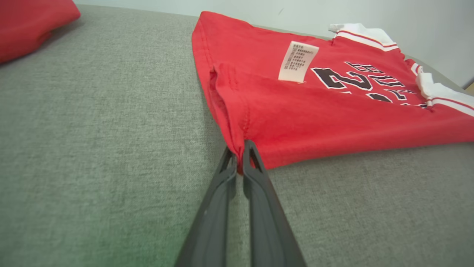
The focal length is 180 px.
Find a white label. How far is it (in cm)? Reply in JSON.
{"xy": [297, 61], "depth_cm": 15.2}
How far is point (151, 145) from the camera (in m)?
0.115
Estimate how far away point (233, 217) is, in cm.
10.1
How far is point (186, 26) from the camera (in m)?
0.244
